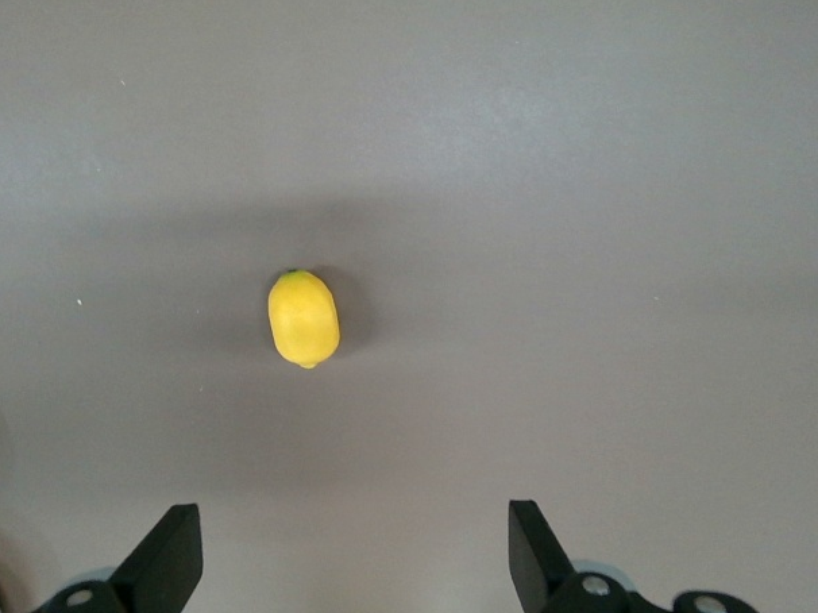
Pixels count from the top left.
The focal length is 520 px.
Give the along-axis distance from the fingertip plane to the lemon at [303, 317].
29.3 cm.
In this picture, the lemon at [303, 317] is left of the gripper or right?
Left.
